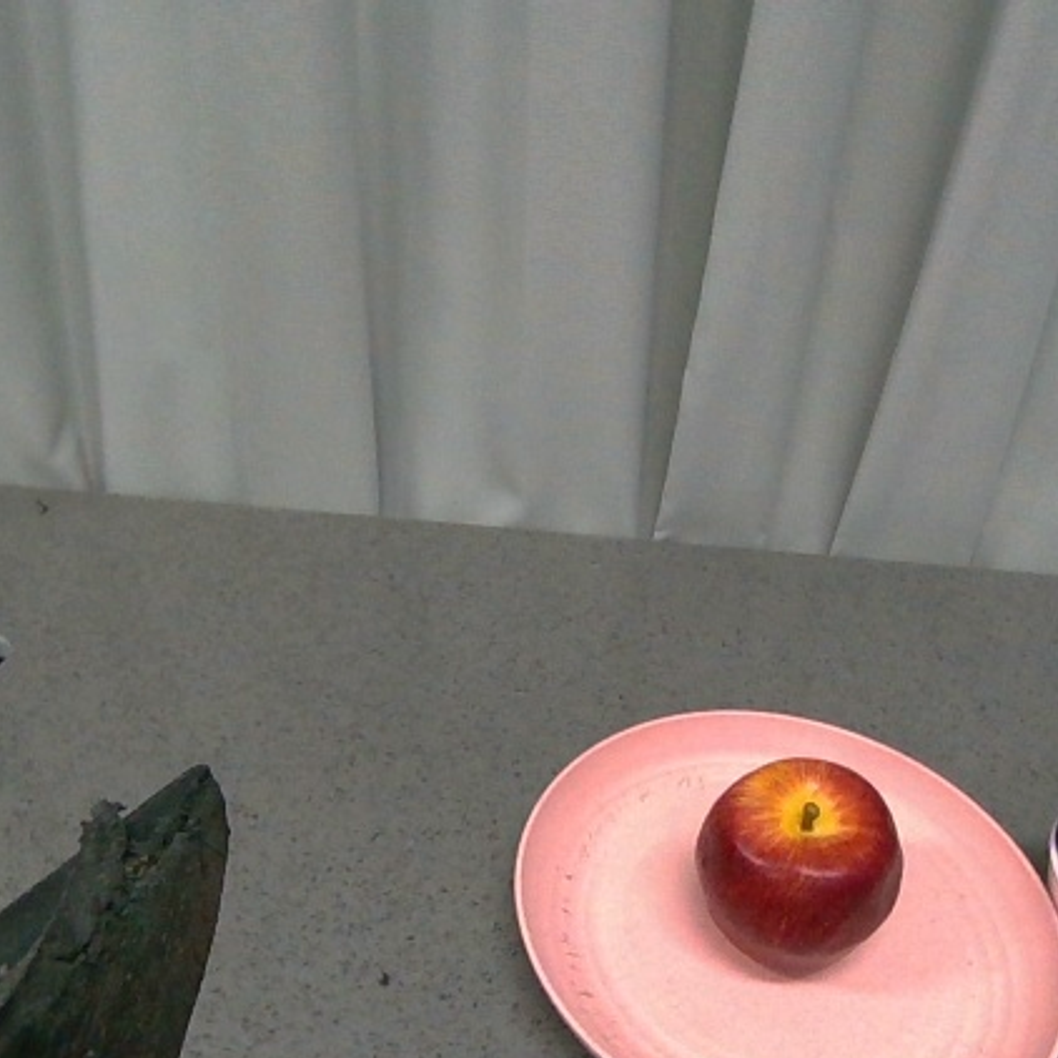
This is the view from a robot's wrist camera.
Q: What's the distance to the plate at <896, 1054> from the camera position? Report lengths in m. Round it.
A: approx. 0.39 metres
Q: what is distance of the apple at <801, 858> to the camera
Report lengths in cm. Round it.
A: approx. 38 centimetres
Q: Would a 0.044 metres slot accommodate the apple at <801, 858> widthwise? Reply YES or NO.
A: NO
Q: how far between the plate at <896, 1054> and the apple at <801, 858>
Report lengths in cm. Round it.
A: approx. 9 centimetres
